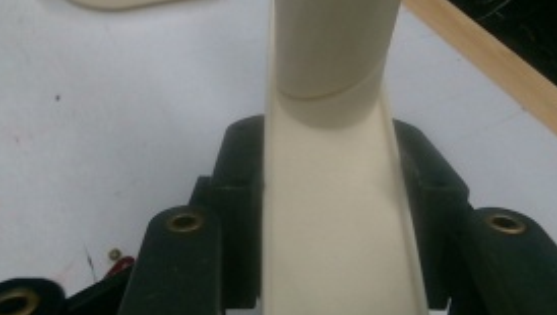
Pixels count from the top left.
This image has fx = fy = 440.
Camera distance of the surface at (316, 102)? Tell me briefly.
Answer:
It's roughly 10 cm from the lens.
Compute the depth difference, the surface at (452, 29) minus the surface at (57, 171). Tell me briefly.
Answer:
The surface at (452, 29) is farther by 20 cm.
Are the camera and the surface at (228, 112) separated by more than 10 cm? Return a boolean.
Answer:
true
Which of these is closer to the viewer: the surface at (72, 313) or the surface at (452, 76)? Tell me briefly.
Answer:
The surface at (72, 313) is closest.
